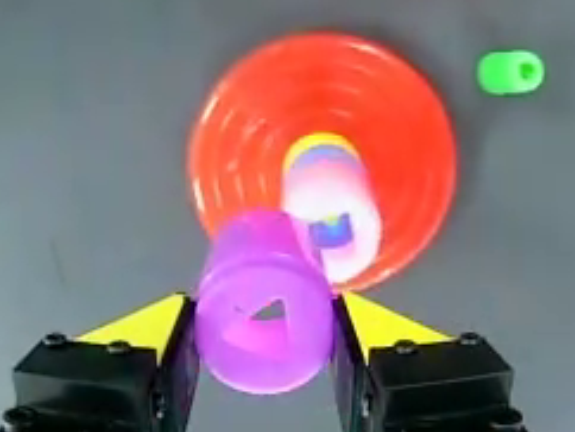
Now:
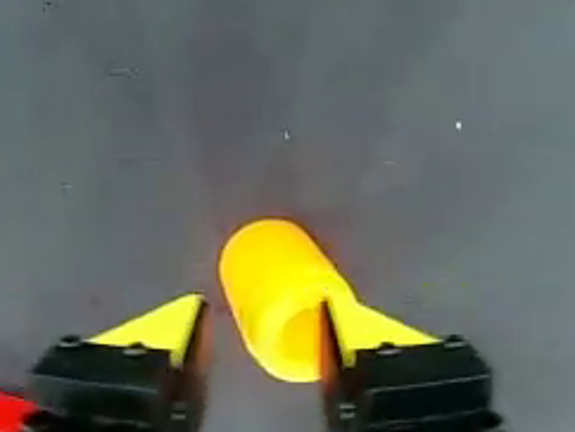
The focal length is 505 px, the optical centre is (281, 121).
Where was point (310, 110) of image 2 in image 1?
out of view
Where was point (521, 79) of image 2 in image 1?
out of view
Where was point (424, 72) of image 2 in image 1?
out of view
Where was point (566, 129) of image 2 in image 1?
out of view
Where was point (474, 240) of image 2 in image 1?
out of view
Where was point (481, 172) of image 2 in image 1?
out of view
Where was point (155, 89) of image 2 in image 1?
out of view
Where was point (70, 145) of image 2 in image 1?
out of view
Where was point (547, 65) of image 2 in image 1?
out of view
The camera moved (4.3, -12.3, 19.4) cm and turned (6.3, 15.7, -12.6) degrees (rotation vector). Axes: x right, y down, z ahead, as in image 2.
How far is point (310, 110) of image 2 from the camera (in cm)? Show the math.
Same point in image 1: out of view, so can't triangulate
Depth ≈ 15.4 cm
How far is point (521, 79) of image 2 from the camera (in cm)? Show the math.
Same point in image 1: out of view, so can't triangulate
Depth ≈ 16.7 cm
